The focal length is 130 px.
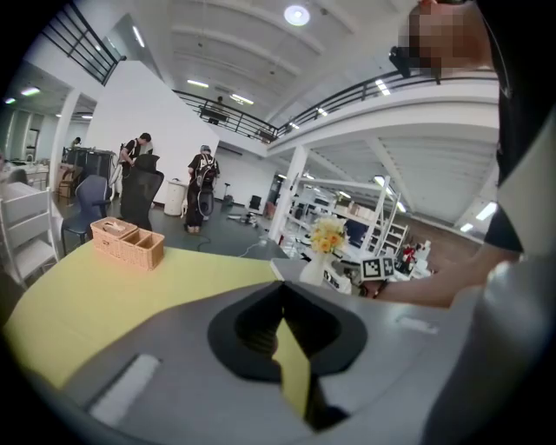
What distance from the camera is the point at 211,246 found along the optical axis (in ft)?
6.649

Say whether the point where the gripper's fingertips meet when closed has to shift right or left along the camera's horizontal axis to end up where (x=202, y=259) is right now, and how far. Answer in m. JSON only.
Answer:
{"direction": "left", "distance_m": 0.365}

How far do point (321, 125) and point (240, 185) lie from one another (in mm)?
4448

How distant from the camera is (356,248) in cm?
178.9

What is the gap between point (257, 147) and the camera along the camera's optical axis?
15.226 ft

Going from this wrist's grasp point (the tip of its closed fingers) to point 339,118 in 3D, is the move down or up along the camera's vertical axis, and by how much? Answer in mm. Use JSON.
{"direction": "up", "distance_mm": 1708}

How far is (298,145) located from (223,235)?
2662 mm

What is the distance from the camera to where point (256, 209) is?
20.970 ft

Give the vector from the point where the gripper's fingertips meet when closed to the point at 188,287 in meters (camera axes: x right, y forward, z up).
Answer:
(-0.324, 0.262, -0.190)

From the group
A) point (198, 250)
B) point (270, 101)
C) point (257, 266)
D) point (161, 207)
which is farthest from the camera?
point (270, 101)

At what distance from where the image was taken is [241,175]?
5646 millimetres

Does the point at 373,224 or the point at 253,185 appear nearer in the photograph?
the point at 373,224

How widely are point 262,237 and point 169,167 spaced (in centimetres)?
281.7

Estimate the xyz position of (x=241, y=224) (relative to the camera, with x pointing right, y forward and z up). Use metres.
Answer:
(-1.061, 3.618, -0.201)

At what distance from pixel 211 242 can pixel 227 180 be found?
4.102 m

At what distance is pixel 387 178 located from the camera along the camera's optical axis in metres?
1.206

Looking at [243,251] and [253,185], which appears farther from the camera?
[253,185]

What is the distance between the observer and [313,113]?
2933mm

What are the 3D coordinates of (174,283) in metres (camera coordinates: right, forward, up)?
(-0.366, 0.355, -0.231)

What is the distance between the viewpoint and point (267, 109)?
6.518m

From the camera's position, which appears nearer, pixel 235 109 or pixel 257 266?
pixel 257 266

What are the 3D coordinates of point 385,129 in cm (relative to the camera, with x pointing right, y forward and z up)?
(138.2, 123.8, 114.6)

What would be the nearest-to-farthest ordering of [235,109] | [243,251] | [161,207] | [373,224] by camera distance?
[373,224], [243,251], [161,207], [235,109]

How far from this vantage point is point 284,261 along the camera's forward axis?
745 millimetres

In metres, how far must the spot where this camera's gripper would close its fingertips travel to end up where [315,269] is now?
0.489

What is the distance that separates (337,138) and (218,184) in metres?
5.021

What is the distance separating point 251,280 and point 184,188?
9.971 feet
